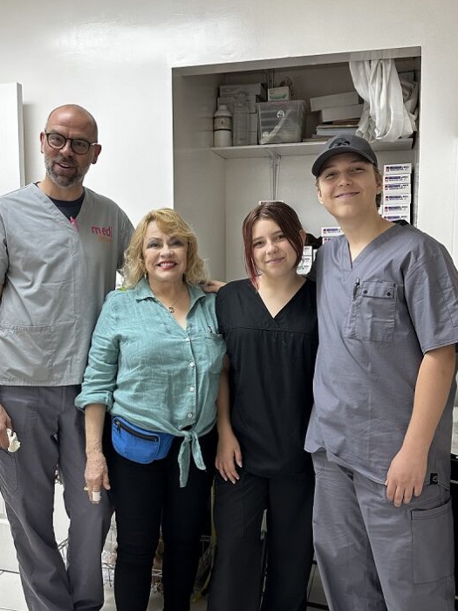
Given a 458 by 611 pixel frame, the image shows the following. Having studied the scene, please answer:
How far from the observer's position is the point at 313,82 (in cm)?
343

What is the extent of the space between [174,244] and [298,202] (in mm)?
1615

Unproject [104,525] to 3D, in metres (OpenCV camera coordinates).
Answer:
(-0.42, 0.73, 2.20)

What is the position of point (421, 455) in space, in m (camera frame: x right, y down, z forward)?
(0.47, 0.36, 1.62)

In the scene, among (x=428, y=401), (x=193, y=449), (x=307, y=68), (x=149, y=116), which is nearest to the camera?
(x=428, y=401)

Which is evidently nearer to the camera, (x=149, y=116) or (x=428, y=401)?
(x=428, y=401)

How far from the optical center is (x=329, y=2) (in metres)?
2.48

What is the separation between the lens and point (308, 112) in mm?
3365

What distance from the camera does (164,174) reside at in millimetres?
2670

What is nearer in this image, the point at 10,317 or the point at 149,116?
the point at 10,317

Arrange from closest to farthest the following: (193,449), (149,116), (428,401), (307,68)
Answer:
(428,401) → (193,449) → (149,116) → (307,68)

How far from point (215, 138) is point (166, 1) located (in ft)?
2.46

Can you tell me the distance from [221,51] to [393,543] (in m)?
1.86

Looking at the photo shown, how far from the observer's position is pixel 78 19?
8.93 feet

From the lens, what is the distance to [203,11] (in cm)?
259

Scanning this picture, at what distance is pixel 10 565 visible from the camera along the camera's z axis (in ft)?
9.29

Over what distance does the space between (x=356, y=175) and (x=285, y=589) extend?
1.24 metres

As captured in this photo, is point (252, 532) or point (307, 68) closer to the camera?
point (252, 532)

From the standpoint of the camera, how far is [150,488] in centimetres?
194

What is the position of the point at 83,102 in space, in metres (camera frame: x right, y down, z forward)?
(-0.60, -0.83, 2.74)

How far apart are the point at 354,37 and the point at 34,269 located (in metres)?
1.42

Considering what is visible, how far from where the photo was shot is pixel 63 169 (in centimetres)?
206

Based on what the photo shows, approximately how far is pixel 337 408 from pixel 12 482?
109cm
